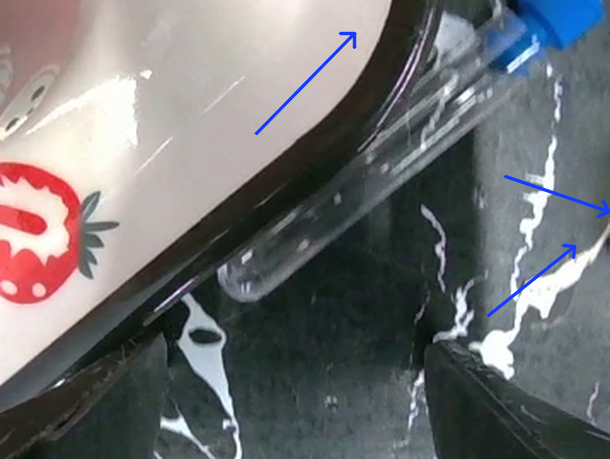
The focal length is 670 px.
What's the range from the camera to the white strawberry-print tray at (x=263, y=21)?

approx. 12.3 cm

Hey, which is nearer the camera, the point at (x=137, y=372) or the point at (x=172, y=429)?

the point at (x=137, y=372)

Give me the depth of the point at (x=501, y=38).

approx. 12.8 cm

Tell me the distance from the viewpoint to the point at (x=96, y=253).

approx. 13.9 cm

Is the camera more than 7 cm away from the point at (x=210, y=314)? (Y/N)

Y

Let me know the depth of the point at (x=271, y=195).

approx. 13.7 cm

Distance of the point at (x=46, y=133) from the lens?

approx. 13.0 cm

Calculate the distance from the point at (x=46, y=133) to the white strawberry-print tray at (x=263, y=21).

approx. 4.7 cm

